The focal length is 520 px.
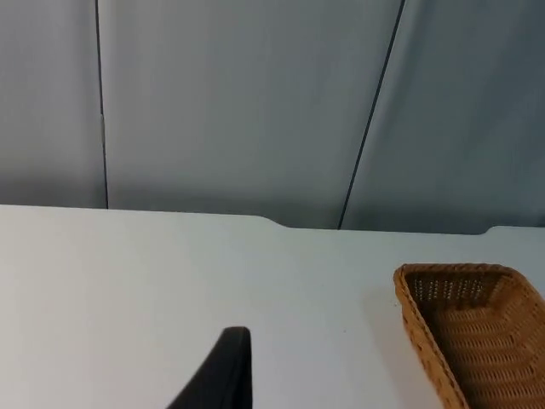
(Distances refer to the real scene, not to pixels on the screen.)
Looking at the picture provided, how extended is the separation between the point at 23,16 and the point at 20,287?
34.5 cm

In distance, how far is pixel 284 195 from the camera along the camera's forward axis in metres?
0.90

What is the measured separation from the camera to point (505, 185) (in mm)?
930

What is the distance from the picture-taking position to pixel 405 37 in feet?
2.44

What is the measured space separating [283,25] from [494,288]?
0.46 meters

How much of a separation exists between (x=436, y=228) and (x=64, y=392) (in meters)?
0.69

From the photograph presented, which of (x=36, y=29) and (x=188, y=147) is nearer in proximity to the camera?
(x=36, y=29)

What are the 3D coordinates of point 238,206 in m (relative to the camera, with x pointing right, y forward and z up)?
(-0.066, 0.904, 0.013)

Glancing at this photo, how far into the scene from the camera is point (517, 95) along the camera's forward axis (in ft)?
2.69

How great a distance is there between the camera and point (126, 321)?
2.115 ft

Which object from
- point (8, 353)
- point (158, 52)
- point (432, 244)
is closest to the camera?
point (8, 353)

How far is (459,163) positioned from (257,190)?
0.34m

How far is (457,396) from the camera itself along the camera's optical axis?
1.773ft

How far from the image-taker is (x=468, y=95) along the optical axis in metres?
0.81

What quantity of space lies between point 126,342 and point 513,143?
68.2 cm

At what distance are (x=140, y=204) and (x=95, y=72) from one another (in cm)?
23.7

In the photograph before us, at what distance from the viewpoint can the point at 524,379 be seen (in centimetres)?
64.3

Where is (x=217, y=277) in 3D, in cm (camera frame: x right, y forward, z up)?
(-8.2, 73.0, -8.9)

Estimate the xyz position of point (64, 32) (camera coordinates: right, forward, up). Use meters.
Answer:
(-0.276, 0.689, 0.237)

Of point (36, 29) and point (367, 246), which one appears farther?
point (367, 246)

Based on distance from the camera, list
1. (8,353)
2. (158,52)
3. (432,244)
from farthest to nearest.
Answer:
(432,244), (158,52), (8,353)

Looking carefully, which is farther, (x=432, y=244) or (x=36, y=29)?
(x=432, y=244)

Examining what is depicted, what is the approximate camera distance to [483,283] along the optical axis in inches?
28.07
